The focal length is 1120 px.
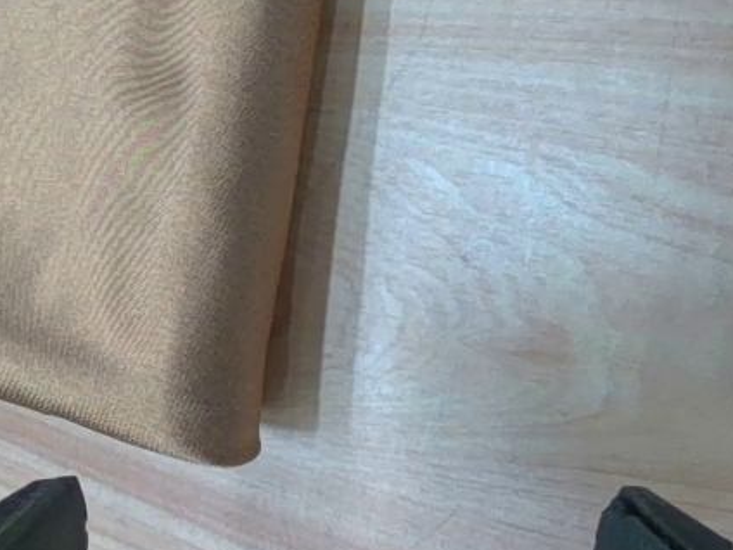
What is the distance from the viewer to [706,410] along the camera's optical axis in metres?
0.160

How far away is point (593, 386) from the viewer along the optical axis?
0.168 meters

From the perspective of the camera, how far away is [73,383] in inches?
8.14

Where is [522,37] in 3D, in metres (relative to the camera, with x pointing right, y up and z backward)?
(0.023, 0.034, -0.167)

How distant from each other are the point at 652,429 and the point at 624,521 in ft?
0.120

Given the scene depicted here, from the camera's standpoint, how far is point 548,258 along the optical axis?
0.556ft

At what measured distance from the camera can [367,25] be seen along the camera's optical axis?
0.588 ft

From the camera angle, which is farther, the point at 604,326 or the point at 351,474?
the point at 351,474

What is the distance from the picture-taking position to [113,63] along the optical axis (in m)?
0.204

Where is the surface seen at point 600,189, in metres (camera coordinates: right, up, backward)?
(0.034, 0.012, -0.164)

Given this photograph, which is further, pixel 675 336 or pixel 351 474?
pixel 351 474

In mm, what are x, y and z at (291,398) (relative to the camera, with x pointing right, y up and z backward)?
(-13, -22, -196)

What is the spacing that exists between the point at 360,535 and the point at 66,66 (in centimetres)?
10.2

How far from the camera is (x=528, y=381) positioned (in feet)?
0.570

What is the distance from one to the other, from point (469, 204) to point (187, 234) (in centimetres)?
5.1

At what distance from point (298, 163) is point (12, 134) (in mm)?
66

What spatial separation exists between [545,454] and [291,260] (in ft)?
0.178

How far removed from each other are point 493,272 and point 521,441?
0.027 metres

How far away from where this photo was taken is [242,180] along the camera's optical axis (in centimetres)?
19.0

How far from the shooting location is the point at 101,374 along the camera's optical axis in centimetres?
20.4
